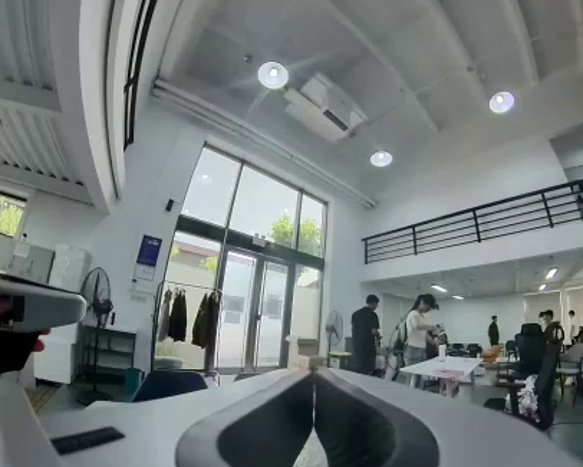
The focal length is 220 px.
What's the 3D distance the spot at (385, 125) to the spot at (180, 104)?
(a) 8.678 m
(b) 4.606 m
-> b
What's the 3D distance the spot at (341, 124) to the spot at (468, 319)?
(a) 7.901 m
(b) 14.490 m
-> a
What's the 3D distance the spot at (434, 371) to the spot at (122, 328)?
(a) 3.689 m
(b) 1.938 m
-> a
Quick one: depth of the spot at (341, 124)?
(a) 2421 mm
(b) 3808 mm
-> b
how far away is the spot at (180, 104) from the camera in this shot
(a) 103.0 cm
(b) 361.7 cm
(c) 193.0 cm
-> b
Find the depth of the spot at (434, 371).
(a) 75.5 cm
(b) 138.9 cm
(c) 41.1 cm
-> b
